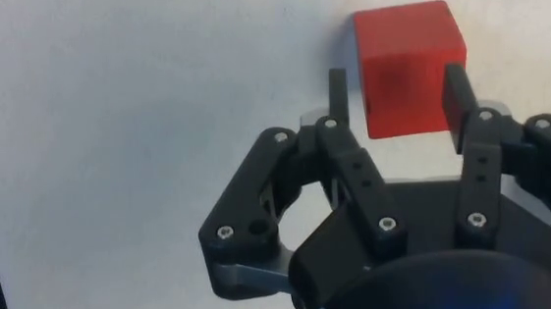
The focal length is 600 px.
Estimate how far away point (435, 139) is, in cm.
37.6
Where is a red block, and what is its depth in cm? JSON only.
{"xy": [409, 65], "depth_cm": 27.7}
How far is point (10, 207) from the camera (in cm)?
40.4
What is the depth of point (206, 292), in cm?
46.5
